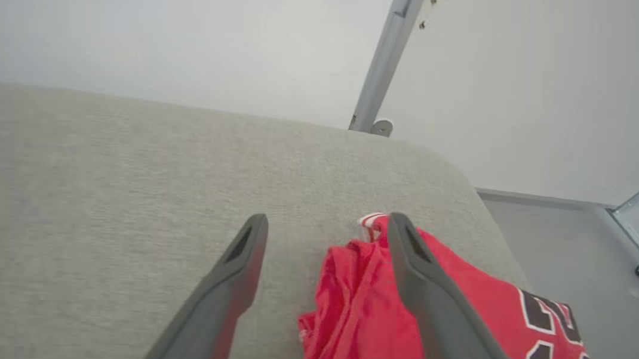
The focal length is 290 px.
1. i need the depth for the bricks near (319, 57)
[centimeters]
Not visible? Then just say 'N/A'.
N/A
